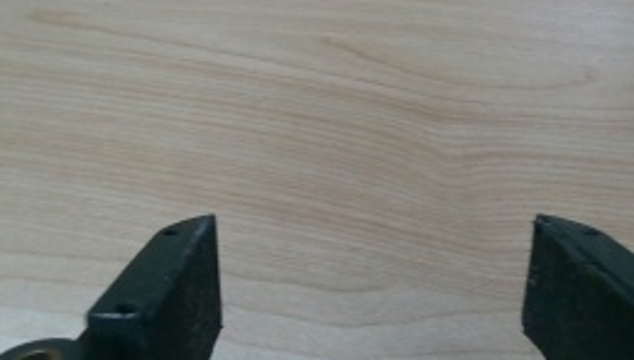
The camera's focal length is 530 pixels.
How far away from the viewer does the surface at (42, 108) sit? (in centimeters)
18.3
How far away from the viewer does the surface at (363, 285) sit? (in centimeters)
14.2
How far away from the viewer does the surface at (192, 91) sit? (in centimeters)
18.5
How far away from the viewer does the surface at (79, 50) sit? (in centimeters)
19.9
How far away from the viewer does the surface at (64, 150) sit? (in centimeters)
17.2
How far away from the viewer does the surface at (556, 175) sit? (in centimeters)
16.1
